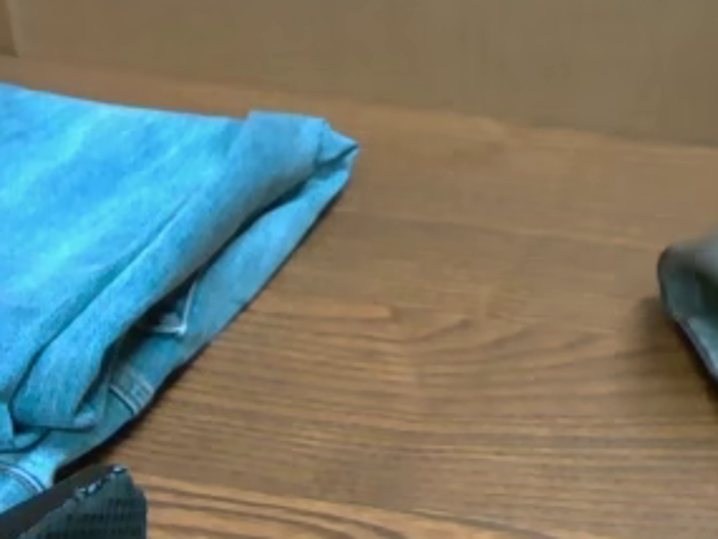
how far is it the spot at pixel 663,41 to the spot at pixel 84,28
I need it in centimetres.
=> It's about 43.5 cm.
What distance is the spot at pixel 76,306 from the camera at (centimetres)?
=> 31.8 cm.
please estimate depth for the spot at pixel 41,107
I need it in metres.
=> Its depth is about 0.516 m.
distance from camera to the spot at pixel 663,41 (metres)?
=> 0.544 m.
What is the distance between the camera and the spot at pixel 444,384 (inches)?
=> Maybe 14.4 in.
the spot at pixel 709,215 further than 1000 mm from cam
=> no
